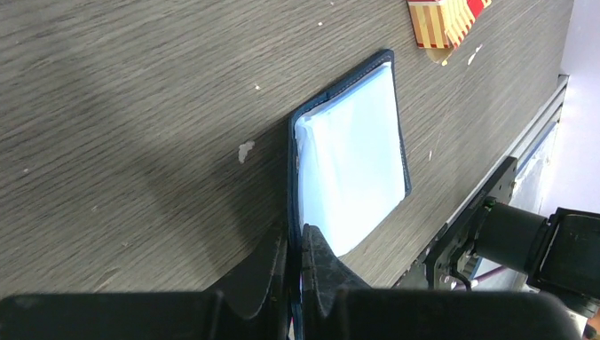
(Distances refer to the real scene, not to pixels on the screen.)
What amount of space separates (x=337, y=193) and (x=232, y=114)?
0.241ft

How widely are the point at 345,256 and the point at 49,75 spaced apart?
0.644 ft

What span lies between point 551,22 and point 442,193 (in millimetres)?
263

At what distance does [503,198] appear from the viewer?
1.496 ft

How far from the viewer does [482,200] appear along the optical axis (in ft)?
1.330

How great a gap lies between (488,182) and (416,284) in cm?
15.2

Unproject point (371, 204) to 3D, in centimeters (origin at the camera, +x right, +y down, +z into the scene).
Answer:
(4.2, 2.1, 22.7)

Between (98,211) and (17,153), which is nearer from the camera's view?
(17,153)

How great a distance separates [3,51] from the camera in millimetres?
99

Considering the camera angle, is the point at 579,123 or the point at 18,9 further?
the point at 579,123

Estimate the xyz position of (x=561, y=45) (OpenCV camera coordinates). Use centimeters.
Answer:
(33.6, -15.9, 49.3)

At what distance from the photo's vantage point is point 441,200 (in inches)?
13.63

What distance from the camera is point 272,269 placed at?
95 millimetres

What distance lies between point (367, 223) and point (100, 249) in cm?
14.5

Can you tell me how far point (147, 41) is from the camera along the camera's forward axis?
125 millimetres

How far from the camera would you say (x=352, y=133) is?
0.659 ft

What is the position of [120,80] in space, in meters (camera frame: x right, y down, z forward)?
(-0.057, -0.028, 0.122)

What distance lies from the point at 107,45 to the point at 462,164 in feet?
1.063

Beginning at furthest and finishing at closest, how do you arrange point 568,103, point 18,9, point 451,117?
point 568,103
point 451,117
point 18,9

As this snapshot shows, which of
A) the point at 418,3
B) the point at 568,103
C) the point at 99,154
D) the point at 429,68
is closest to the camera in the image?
the point at 99,154

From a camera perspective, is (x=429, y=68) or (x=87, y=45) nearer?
(x=87, y=45)

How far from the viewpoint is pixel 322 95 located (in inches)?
7.43

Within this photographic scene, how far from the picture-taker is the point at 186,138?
0.474ft
